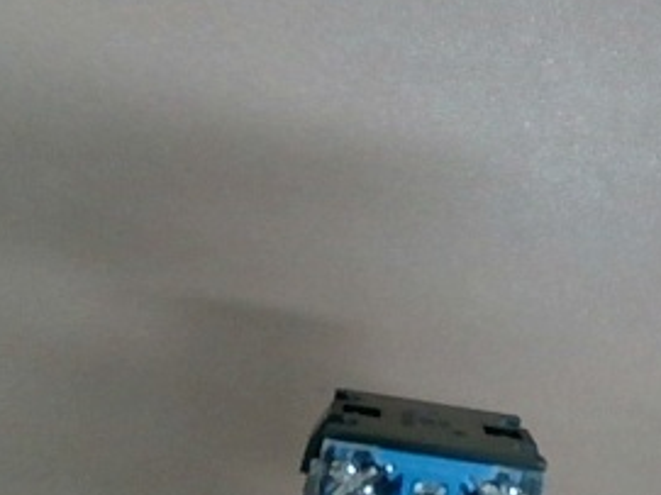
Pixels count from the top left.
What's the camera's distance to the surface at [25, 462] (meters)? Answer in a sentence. It's roughly 0.261 m from the lens.
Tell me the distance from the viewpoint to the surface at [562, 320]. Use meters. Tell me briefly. Close to 0.249 m.
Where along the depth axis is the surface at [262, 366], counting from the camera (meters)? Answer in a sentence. That's 0.255 m.
